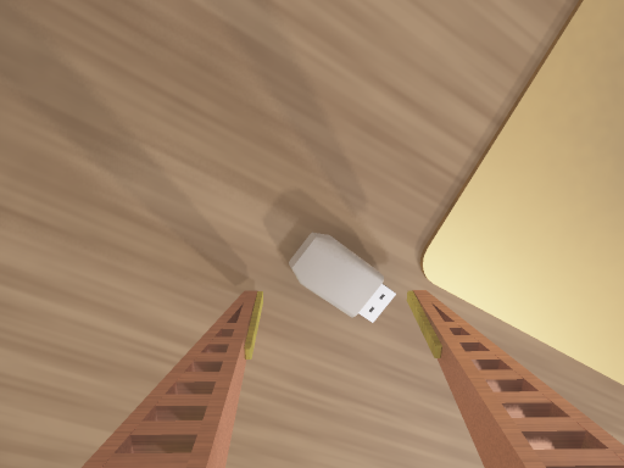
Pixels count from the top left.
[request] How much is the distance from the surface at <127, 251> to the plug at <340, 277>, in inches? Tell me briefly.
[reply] Roughly 2.8in.
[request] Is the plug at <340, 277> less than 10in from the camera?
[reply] yes
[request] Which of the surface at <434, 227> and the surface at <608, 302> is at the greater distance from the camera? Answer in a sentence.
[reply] The surface at <608, 302>, it's more distant.
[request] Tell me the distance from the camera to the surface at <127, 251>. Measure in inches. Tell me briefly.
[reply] Somewhere near 5.2in.
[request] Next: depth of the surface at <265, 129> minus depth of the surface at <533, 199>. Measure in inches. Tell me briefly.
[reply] Approximately -1.1in.
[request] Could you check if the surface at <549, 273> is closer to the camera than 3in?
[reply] no
